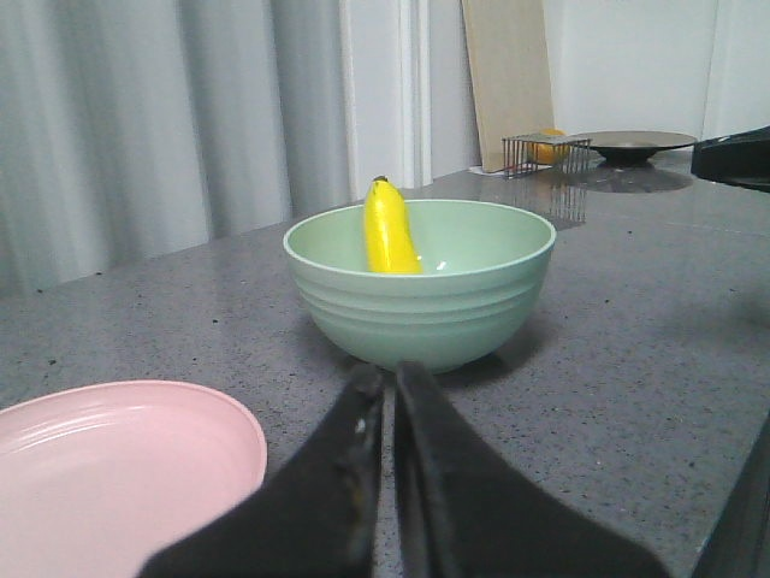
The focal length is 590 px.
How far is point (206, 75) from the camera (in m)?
0.769
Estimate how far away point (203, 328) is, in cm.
51.7
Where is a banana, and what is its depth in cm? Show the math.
Pixel: (391, 253)
Edges: (364, 233), (408, 222)
Span in pixels = √((408 − 364)² + (233 − 222)²) = 45 px
Real span ≈ 3.7 cm
Distance = focal length × real span ÷ span in pixels = 590 × 3.7 ÷ 45 = 48.5 cm
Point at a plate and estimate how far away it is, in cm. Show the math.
Pixel: (623, 147)
Edges: (632, 131), (632, 163)
Span in pixels = 163 − 131 = 32 px
Real span ≈ 6.3 cm
Distance = focal length × real span ÷ span in pixels = 590 × 6.3 ÷ 32 = 116.2 cm
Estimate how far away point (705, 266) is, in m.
0.627
